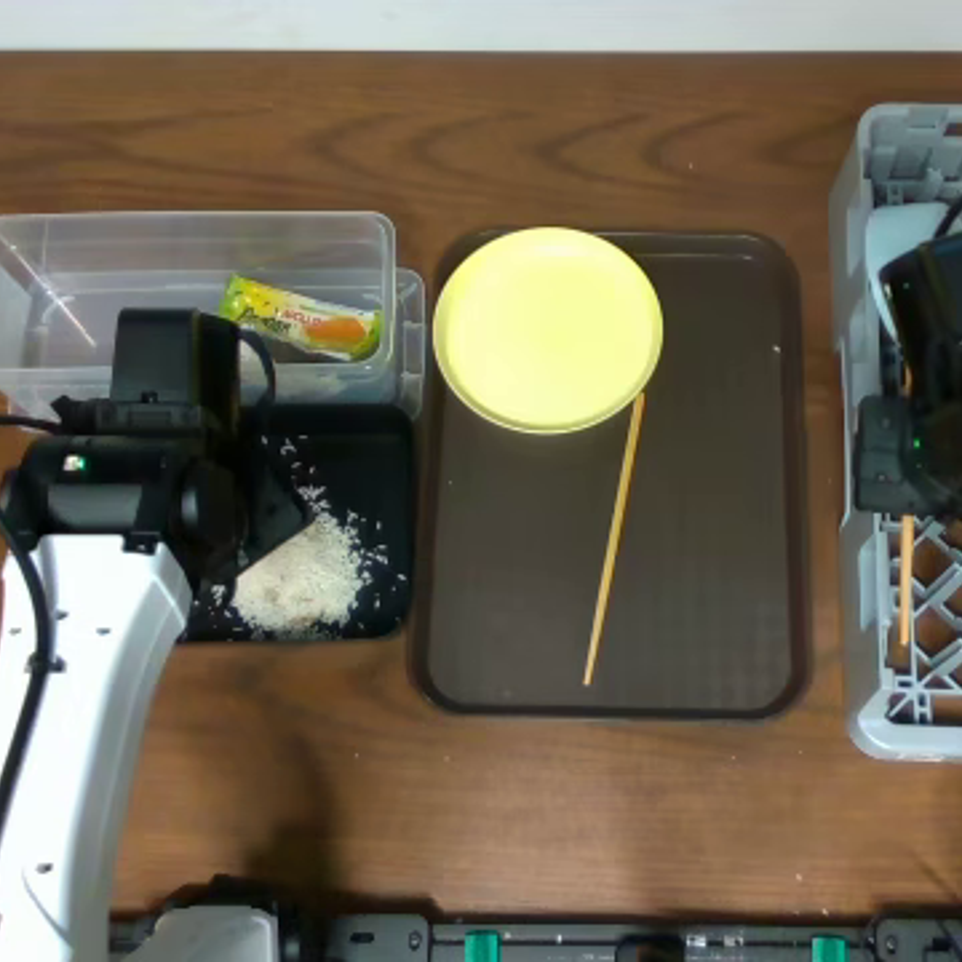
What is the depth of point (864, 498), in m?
0.697
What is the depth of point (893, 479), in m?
0.697
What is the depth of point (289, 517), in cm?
70.6
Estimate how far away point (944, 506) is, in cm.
69.5
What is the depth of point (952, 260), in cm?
58.4
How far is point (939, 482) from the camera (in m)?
0.646
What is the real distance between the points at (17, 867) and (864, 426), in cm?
48.4
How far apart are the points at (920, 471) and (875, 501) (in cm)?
4.1
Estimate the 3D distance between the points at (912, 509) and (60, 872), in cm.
47.7
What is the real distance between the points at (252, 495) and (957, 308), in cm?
39.9
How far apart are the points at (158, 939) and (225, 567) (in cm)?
20.0
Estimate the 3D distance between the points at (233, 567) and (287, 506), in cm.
4.6
